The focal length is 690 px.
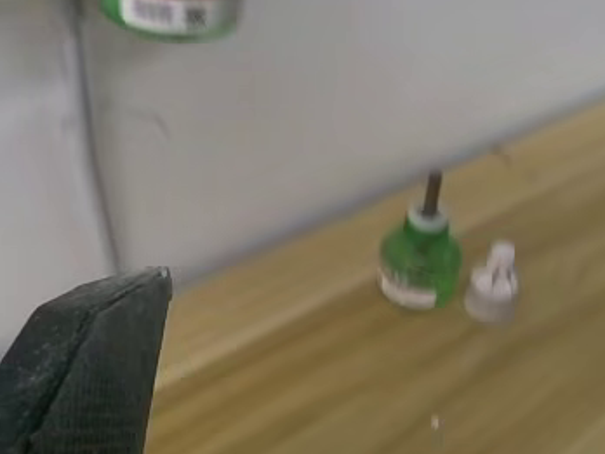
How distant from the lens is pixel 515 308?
14.62 inches

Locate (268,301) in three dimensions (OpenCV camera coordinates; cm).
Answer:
(-1.9, 4.1, 37.6)

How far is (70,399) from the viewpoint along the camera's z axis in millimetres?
69

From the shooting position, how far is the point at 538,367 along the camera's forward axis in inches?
13.44

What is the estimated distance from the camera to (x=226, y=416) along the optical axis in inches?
12.66

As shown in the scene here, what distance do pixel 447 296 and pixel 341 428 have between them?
0.334ft

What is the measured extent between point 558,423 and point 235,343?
0.536 ft

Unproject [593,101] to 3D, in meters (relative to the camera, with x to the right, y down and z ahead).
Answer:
(0.239, -0.103, 0.553)

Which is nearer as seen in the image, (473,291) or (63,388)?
(63,388)

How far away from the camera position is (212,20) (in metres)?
0.21

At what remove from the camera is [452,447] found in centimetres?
30.8

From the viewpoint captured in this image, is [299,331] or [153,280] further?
[299,331]

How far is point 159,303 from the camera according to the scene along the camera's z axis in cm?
9.8

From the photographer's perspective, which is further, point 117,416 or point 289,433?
point 289,433

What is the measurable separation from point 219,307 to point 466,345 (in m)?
0.13

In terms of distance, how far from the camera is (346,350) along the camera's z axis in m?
0.35

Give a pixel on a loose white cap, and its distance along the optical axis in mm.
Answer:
(491, 287), 363 mm

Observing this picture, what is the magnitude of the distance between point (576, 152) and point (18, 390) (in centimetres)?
49.1
